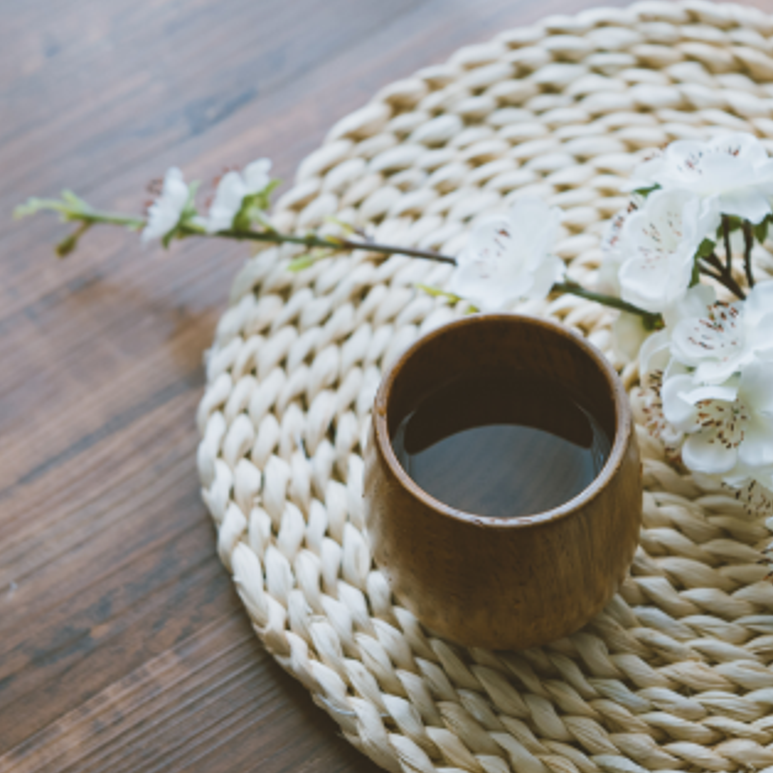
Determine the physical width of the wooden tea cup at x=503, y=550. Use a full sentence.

To fit around the wooden tea cup at x=503, y=550, the fingers should spread 7.6 cm.

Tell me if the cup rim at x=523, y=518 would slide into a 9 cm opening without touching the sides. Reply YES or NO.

YES

